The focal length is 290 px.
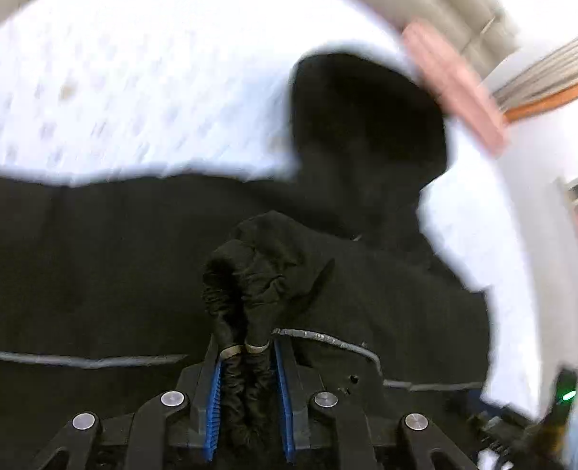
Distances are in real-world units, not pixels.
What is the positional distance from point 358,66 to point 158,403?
0.349 metres

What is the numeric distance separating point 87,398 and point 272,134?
0.294 m

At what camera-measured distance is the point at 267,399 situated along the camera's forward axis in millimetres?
95

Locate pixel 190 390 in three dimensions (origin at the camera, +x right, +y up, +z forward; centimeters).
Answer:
(-2.8, -4.6, 7.5)

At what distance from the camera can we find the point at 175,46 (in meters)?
0.291

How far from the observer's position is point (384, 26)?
104.9 cm

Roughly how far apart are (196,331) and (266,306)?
6.7 centimetres

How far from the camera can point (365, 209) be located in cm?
27.6

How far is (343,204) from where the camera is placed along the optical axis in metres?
0.255

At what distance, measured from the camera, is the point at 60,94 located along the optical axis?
7.44 inches

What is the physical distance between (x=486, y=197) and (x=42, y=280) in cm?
104.4

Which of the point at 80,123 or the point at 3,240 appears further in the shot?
the point at 80,123

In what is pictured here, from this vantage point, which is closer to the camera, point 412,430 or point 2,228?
point 412,430

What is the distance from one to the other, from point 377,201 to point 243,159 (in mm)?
140

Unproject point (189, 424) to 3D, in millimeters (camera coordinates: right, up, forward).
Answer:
(-25, -50, 63)

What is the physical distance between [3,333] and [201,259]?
121mm

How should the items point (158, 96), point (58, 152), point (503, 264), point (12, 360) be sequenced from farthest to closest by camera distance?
point (503, 264), point (158, 96), point (58, 152), point (12, 360)

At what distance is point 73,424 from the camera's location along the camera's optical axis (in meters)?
0.050

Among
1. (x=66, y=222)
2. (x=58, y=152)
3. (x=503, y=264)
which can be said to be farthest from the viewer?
(x=503, y=264)

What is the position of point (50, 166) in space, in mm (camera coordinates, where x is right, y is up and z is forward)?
(-179, 59, 168)

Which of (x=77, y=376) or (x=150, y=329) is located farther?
(x=150, y=329)

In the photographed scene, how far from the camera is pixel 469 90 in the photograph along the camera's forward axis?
0.879 m

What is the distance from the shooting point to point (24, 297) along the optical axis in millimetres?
98
